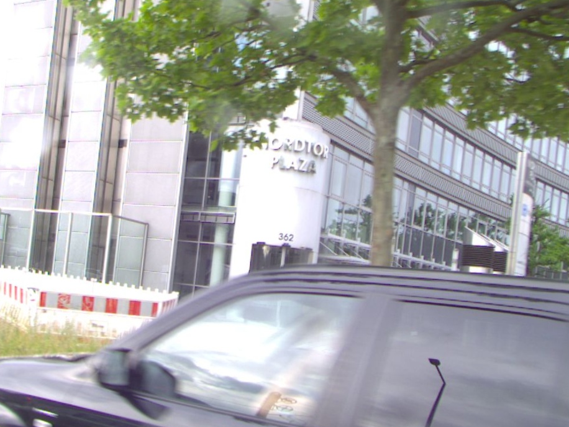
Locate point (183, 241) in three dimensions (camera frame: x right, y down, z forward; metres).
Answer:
(-3.93, 1.02, 23.45)

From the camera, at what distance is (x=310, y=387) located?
367 centimetres

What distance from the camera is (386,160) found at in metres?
6.28

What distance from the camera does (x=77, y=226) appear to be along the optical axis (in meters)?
23.6

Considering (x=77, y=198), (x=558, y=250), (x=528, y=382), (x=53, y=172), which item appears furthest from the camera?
(x=558, y=250)

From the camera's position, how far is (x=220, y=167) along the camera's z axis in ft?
95.2

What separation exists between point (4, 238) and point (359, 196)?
15170mm

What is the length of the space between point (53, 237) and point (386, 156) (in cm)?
2222

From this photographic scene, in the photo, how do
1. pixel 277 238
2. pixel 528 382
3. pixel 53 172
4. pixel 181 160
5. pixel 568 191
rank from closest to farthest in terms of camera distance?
pixel 528 382, pixel 277 238, pixel 181 160, pixel 53 172, pixel 568 191

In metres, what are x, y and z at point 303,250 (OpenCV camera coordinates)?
(0.59, 1.20, 20.94)

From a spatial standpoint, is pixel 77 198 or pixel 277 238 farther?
pixel 77 198

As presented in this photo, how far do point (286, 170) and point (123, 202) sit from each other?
6.55 m

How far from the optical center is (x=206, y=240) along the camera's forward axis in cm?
2458

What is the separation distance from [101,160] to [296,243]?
28.7 ft

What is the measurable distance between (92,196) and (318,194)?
8854 millimetres

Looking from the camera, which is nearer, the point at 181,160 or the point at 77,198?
the point at 181,160

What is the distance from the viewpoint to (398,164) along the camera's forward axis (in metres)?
6.33

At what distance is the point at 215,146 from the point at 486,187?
33760 mm

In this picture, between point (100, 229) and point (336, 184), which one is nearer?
point (100, 229)

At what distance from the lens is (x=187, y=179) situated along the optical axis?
23788mm

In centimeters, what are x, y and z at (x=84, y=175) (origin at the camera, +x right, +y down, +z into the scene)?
(-796, -149, 2380)

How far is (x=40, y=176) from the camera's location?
24750 mm

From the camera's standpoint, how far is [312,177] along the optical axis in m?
21.3
